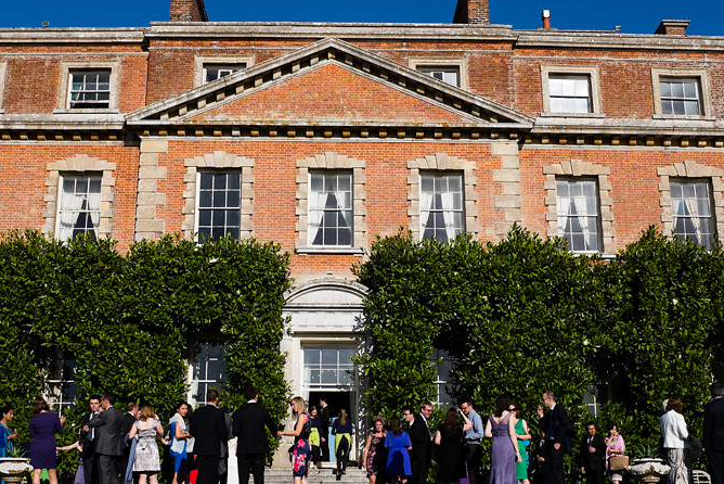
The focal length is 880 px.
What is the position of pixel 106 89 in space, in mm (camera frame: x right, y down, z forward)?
(-6249, -3728, 21379)

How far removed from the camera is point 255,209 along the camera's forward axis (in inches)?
776

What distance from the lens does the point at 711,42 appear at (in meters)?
22.4

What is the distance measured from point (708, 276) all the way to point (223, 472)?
448 inches

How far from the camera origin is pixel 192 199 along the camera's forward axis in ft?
64.8

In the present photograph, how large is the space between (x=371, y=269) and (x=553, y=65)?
7.48m

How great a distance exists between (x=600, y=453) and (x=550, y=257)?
499cm

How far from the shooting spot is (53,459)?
14067mm

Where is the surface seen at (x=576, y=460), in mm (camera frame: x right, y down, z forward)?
(4331, 4421, 17841)

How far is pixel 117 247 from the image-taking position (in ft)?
65.2

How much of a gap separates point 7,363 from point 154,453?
4.93m

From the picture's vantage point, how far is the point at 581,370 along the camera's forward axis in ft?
60.0

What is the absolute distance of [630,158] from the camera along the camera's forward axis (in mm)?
21174

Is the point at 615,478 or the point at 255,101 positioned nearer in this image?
the point at 615,478

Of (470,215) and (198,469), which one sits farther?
(470,215)

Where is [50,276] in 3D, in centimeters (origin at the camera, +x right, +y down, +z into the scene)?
(-651, 71, 1822)

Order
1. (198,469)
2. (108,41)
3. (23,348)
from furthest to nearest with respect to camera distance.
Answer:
(108,41) > (23,348) > (198,469)

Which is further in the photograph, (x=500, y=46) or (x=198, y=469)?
(x=500, y=46)

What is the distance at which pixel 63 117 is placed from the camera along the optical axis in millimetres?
20767

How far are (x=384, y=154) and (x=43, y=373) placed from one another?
8.93 meters

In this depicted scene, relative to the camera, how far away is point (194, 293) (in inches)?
718

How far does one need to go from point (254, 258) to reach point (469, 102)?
6147 millimetres

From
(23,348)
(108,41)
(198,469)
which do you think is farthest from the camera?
(108,41)
